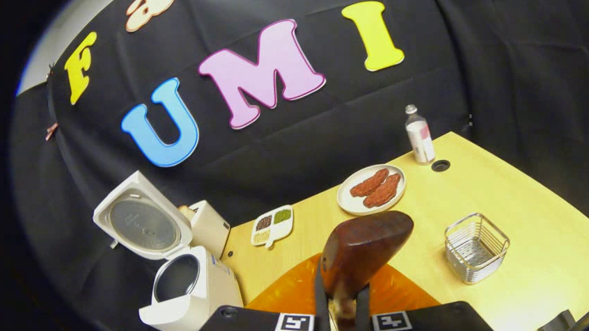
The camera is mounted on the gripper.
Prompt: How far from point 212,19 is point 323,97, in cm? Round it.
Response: roughly 51 cm

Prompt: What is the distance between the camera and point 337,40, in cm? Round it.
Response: Roughly 63 cm from the viewpoint.

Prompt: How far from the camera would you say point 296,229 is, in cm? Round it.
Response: Close to 62 cm.

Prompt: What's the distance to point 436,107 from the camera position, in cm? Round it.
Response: Close to 74 cm.

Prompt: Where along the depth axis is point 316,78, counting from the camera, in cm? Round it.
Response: Close to 68 cm.

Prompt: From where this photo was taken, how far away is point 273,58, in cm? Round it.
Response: Around 64 cm.

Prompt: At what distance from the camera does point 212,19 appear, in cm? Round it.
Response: 56 cm or so.

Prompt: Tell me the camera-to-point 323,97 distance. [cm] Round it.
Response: Depth: 70 cm.

